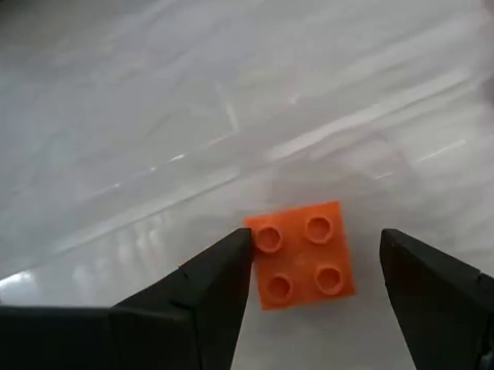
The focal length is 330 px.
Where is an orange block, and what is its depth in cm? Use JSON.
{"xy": [303, 255], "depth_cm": 10.4}
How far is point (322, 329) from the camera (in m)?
0.126
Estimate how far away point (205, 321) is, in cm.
6.6
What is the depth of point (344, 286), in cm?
10.3
